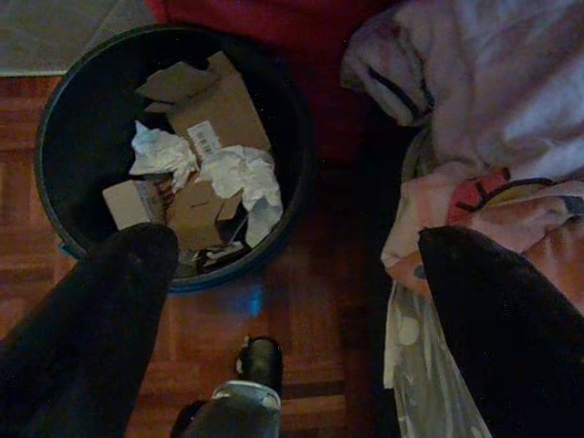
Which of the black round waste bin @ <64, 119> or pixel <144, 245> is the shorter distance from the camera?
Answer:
It looks like pixel <144, 245> is nearer.
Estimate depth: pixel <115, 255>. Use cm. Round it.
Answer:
Its depth is about 7 cm.
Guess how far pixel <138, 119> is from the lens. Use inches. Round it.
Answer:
It's about 20 in away.
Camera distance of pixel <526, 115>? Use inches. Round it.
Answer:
Its depth is about 9 in.
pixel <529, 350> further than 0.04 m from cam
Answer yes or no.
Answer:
Yes.
